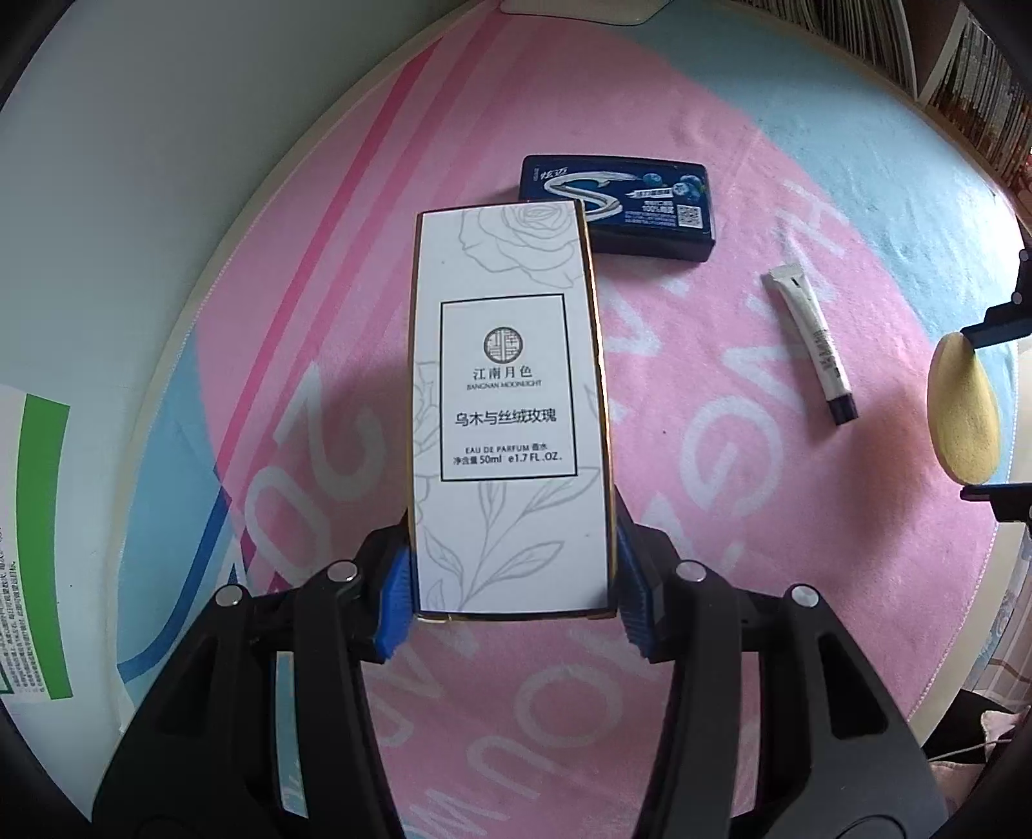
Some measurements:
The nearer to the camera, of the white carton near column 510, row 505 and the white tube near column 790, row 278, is the white carton.
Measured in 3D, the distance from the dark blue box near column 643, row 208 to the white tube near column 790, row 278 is 78 mm.
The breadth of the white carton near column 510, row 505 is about 45 mm.
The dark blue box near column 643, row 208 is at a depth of 143 mm.
